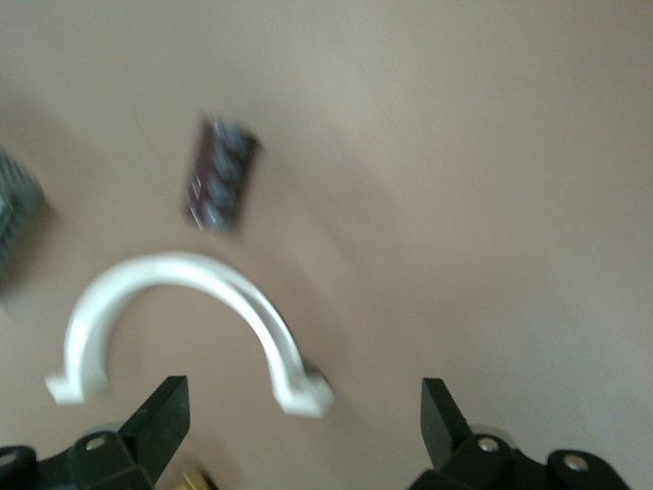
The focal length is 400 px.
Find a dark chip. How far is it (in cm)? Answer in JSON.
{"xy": [217, 177], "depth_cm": 22.8}
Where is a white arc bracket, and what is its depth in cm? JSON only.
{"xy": [176, 270], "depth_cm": 25.8}
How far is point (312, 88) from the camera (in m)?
0.234
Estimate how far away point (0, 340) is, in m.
0.313
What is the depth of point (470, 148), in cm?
22.0
